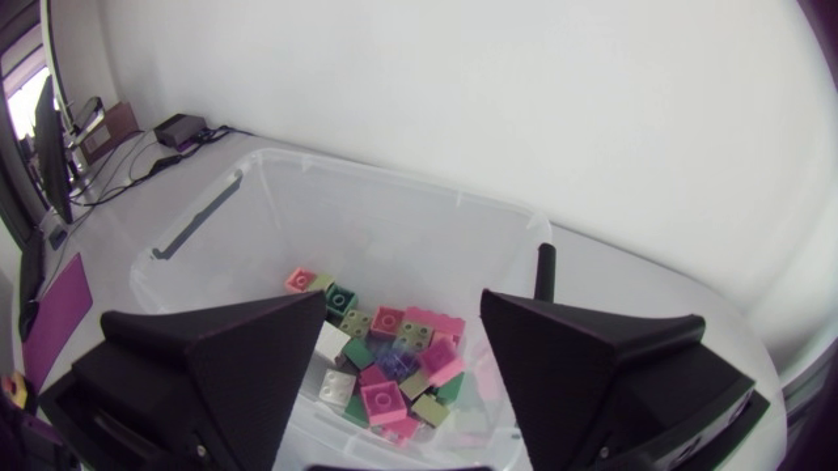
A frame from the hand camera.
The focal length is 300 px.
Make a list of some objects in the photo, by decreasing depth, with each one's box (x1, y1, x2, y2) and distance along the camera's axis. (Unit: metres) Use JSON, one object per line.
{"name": "pink toy brick", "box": [284, 267, 317, 293], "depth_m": 0.342}
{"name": "green toy brick", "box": [306, 273, 334, 292], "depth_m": 0.333}
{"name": "green toy brick", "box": [326, 284, 357, 317], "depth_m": 0.330}
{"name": "pink toy brick", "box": [371, 306, 405, 339], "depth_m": 0.310}
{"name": "green toy brick", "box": [339, 310, 372, 339], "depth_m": 0.306}
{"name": "pink toy brick", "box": [403, 306, 465, 345], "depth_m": 0.293}
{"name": "green toy brick", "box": [395, 322, 433, 352], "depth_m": 0.275}
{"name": "green toy brick", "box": [343, 338, 374, 370], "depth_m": 0.271}
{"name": "clear plastic bin", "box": [131, 149, 551, 470], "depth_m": 0.268}
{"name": "pink toy brick", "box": [360, 365, 389, 386], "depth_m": 0.250}
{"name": "white toy brick", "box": [319, 369, 356, 408], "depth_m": 0.249}
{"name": "green toy brick", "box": [399, 370, 429, 400], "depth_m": 0.242}
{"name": "green toy brick", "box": [436, 373, 465, 406], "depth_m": 0.236}
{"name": "pink toy brick", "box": [418, 339, 465, 387], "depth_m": 0.234}
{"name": "green toy brick", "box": [411, 394, 449, 428], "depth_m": 0.226}
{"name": "green toy brick", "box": [343, 395, 369, 429], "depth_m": 0.222}
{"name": "pink toy brick", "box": [360, 381, 407, 425], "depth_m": 0.213}
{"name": "pink toy brick", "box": [381, 417, 420, 446], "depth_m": 0.212}

